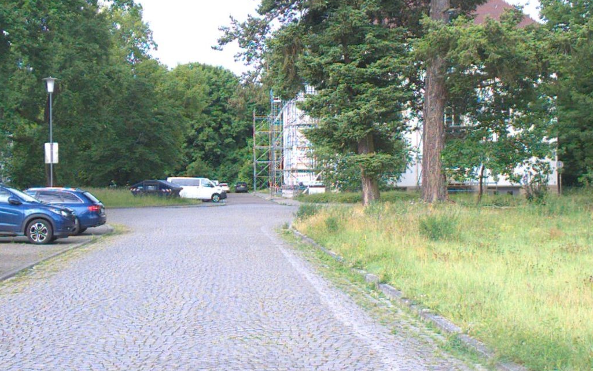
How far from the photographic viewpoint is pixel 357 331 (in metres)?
9.47

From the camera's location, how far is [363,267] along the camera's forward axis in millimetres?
15995

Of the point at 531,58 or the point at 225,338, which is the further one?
the point at 531,58

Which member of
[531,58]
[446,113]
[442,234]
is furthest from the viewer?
[446,113]

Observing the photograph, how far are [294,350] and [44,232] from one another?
57.3 feet

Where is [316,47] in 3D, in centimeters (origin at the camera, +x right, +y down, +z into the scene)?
(81, -532, 3805)

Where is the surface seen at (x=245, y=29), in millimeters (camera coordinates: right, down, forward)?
(-2279, -6553, 41230)

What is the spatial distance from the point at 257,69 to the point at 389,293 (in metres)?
28.9

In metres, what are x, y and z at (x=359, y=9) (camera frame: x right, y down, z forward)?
(2.38, -6.38, 35.84)

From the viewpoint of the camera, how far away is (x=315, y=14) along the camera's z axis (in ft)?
129

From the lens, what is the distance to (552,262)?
14.9 meters

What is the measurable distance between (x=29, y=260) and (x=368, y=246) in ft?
22.6

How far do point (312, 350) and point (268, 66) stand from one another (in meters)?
33.1

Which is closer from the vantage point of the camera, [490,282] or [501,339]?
[501,339]

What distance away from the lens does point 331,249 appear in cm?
2070

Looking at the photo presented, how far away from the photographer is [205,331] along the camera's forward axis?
951 cm

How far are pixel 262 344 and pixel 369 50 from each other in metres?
28.8

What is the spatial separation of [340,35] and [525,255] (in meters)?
21.9

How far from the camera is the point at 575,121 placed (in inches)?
2382

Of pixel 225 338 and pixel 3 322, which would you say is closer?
pixel 225 338

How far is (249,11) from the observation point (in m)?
41.5

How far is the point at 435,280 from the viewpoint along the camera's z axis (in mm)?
12421

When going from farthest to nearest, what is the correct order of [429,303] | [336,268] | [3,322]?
[336,268] > [429,303] > [3,322]
